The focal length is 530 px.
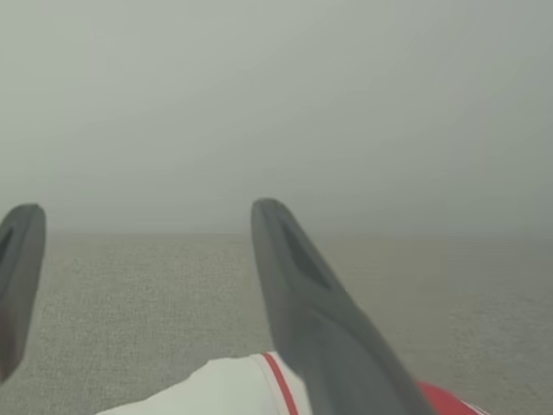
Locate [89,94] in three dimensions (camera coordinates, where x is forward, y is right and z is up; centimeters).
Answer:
(59.1, -22.0, 13.4)

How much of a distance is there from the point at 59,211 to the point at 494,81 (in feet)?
1.816

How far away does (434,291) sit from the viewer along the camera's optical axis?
16.51 inches

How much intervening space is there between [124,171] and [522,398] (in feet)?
1.564

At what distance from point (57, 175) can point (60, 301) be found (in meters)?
0.314

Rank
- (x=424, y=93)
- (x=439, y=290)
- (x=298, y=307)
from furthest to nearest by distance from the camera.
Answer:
(x=424, y=93), (x=439, y=290), (x=298, y=307)

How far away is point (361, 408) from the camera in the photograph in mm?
70

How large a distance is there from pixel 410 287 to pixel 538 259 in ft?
0.435

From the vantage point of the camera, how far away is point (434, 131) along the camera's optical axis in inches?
26.62

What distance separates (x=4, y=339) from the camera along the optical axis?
0.074 meters

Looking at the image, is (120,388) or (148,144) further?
(148,144)

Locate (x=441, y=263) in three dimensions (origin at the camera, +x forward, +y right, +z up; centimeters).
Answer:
(45.9, 13.0, -4.5)

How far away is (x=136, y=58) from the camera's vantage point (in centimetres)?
58.0

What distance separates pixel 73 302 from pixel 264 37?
374mm

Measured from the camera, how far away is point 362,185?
69.4 cm

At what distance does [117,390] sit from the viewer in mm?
291

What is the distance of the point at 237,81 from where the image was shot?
2.004 ft

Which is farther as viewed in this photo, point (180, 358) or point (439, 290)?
point (439, 290)

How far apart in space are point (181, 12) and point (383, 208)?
0.355 metres

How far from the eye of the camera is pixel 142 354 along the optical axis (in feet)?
1.050

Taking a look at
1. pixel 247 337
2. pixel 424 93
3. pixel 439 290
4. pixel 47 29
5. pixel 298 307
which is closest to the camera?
pixel 298 307

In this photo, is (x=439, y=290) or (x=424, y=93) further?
(x=424, y=93)

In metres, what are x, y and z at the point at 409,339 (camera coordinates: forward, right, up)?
(0.362, 0.083, -0.084)
